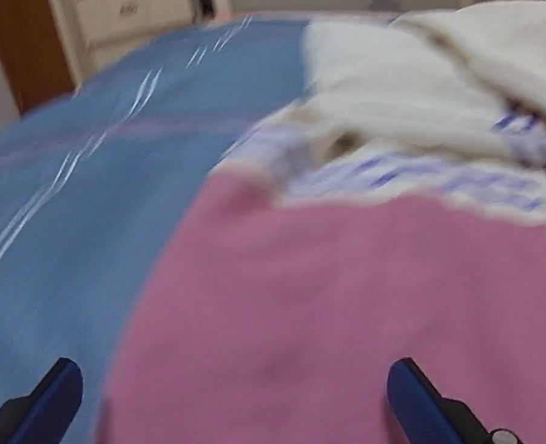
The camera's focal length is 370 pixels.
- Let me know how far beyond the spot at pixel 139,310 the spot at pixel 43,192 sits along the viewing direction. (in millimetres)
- 123 millimeters
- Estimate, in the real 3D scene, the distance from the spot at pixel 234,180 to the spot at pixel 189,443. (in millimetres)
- 136 millimeters
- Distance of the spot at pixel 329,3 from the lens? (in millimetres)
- 1024 millimeters
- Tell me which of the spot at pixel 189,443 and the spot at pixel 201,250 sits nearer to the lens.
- the spot at pixel 189,443
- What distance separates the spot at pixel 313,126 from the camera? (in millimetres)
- 256 millimeters
